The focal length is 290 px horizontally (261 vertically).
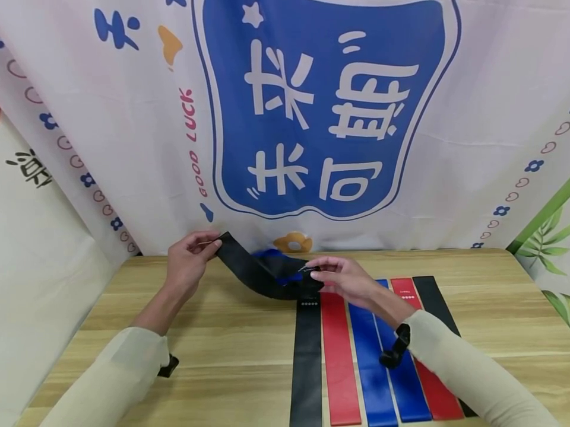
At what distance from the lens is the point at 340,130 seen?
0.463 meters

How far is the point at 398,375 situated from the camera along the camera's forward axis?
1.603ft

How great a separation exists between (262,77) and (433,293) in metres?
0.599

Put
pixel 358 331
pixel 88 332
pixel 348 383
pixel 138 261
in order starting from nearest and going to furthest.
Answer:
pixel 348 383 → pixel 358 331 → pixel 88 332 → pixel 138 261

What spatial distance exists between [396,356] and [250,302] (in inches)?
12.96

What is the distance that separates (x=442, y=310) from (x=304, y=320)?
0.978ft

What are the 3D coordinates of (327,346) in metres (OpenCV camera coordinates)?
(0.084, 0.286, 0.545)

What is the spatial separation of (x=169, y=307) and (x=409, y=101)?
1.755 ft

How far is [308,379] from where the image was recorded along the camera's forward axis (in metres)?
0.504

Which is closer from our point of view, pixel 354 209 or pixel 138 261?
pixel 354 209

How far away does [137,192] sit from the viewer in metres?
0.616

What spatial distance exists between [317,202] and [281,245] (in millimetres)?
182

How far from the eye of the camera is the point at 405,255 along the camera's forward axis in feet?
2.372

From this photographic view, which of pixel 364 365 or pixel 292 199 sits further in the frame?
pixel 292 199

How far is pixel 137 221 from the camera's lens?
0.681 m

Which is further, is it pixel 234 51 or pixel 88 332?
pixel 88 332

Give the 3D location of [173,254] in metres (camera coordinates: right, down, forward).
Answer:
(-0.194, 0.081, 0.532)

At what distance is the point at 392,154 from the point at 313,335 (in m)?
0.428

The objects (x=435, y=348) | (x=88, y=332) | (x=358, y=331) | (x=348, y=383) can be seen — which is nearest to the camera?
(x=435, y=348)

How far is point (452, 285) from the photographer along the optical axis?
627 millimetres

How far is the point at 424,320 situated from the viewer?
421mm

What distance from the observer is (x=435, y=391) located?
0.461 meters

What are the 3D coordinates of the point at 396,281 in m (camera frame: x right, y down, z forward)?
(0.266, 0.180, 0.651)
